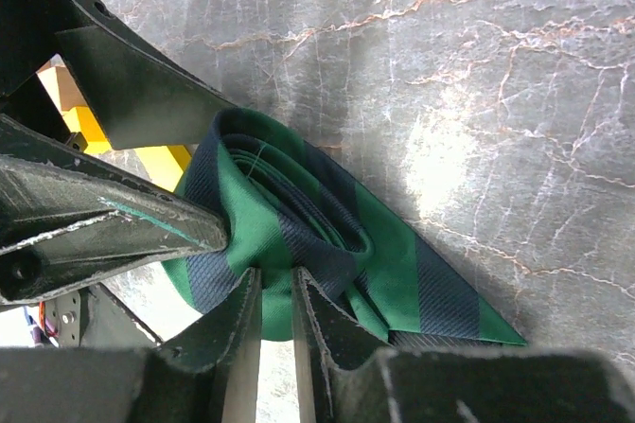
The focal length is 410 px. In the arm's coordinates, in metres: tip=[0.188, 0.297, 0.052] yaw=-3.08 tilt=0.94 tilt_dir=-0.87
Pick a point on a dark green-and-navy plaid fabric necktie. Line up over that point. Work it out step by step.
Dark green-and-navy plaid fabric necktie: at (307, 220)
Spot straight below the gripper: (276, 274)
Error right in the picture ≈ 0.006 m
Error up in the picture ≈ 0.020 m
Picture right, in the arm's axes = (cos(yaw), sin(yaw)) = (cos(-3.08), sin(-3.08)) = (-0.998, -0.062)
Picture up, in the arm's axes = (-sin(yaw), cos(yaw)) = (0.062, -0.998)
Move = error right · picture right + error up · picture up = 0.006 · (-0.998, -0.062) + 0.020 · (0.062, -0.998) = (-0.005, -0.020) m
Goal = tip + move = (0.188, 0.297) + (-0.005, -0.020) = (0.183, 0.277) m
Distance to move = √((-0.005)² + (-0.020)²) = 0.021 m
Lined up already (within 0.02 m)? 0.021 ≥ 0.02, so no
